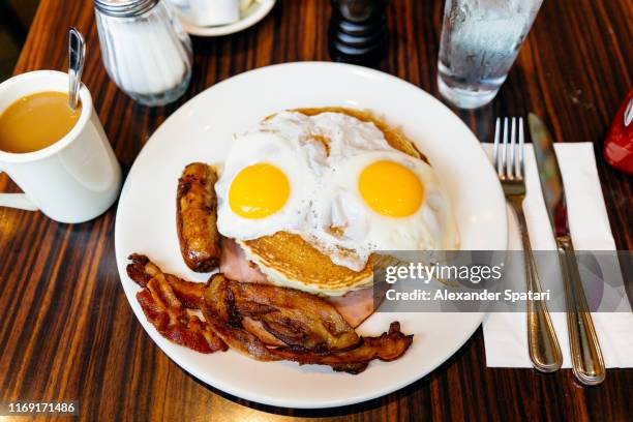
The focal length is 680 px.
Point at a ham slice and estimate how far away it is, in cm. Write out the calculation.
Location: (252, 274)
Edges: (220, 258), (372, 312)
Apparent size = sqrt((372 - 220)**2 + (312 - 258)**2) = 161 px
True size ~ 12.5 cm
Depth = focal length * true size / apparent size = 680 * 12.5 / 161 = 52.8 cm
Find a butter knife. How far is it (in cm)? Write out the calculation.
Location: (568, 262)
Edges: (535, 115), (593, 384)
Apparent size = sqrt((593 - 535)**2 + (384 - 115)**2) = 275 px
True size ~ 20.5 cm
Depth = focal length * true size / apparent size = 680 * 20.5 / 275 = 50.7 cm
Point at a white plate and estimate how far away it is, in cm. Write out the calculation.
Location: (214, 143)
Edges: (127, 183), (503, 248)
Apparent size = sqrt((503 - 127)**2 + (248 - 183)**2) = 382 px
True size ~ 30.8 cm
Depth = focal length * true size / apparent size = 680 * 30.8 / 382 = 54.8 cm
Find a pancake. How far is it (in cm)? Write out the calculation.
Location: (304, 255)
Edges: (290, 287), (383, 121)
Apparent size = sqrt((383 - 290)**2 + (287 - 121)**2) = 190 px
True size ~ 14.1 cm
Depth = focal length * true size / apparent size = 680 * 14.1 / 190 = 50.5 cm
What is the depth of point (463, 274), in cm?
51.4
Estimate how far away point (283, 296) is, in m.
0.500
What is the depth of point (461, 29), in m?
0.562
